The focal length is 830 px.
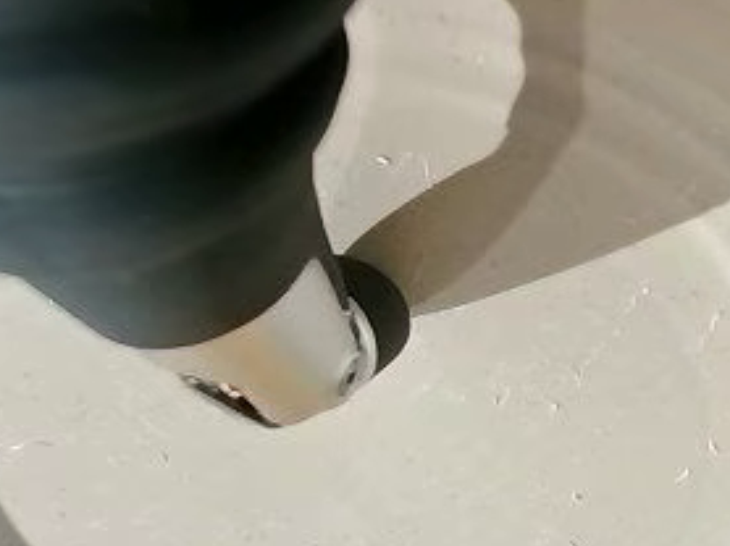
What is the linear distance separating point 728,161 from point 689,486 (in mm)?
72

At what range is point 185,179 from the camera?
68 millimetres

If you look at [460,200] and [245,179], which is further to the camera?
[460,200]

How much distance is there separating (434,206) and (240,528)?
82 millimetres

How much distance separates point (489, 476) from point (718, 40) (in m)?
0.09

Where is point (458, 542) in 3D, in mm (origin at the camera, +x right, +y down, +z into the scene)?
(19, 56, 167)

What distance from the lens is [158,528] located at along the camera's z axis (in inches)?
6.42

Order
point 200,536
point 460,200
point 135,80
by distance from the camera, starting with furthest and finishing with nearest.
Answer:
point 200,536
point 460,200
point 135,80

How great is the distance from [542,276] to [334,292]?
0.155 ft

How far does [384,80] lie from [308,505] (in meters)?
0.09

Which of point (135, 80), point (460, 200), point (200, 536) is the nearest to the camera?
point (135, 80)

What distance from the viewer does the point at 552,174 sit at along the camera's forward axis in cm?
12.4

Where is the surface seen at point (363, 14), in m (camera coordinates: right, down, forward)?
(0.000, -0.033, 0.109)

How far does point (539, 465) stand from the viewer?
0.16 meters

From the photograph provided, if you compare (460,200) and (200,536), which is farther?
(200,536)

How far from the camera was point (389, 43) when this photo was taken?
11.2 cm

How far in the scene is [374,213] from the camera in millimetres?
130

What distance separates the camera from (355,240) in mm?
132

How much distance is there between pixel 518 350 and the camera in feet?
0.47

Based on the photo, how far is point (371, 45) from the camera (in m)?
0.11

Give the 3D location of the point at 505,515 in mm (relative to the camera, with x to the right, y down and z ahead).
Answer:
(28, 49, 162)

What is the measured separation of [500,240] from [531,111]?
23 mm
